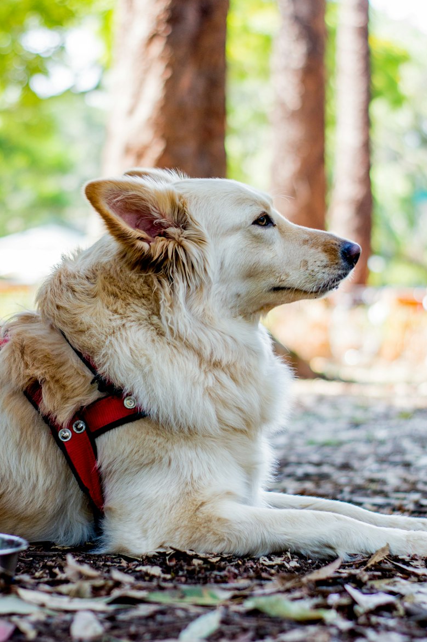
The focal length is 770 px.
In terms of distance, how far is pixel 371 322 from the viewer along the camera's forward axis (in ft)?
54.8

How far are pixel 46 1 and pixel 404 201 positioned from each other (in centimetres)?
3443

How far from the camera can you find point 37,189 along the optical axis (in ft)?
152

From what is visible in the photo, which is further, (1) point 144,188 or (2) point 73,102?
(2) point 73,102

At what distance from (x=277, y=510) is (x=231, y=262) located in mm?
1136

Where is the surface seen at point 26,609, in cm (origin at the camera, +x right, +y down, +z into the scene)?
(-55, 85, 232)

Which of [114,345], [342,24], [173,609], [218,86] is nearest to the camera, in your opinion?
[173,609]

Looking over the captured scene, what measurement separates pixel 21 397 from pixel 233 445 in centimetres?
90

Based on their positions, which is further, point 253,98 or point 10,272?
point 253,98

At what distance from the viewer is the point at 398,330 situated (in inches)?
666

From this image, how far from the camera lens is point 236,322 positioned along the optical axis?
139 inches

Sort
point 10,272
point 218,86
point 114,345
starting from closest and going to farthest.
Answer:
point 114,345 < point 218,86 < point 10,272

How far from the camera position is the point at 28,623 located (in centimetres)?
224

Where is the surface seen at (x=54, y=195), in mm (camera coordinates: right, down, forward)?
(-9849, -7810, 47760)

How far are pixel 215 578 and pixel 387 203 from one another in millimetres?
45518

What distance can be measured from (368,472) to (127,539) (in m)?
2.79

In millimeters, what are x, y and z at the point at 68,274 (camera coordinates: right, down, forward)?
(-624, -199, 3327)

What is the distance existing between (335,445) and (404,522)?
321 centimetres

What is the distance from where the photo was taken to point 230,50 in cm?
2106

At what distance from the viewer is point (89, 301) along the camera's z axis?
324 centimetres

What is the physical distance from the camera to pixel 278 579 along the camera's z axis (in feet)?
8.60

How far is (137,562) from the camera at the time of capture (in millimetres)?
2896
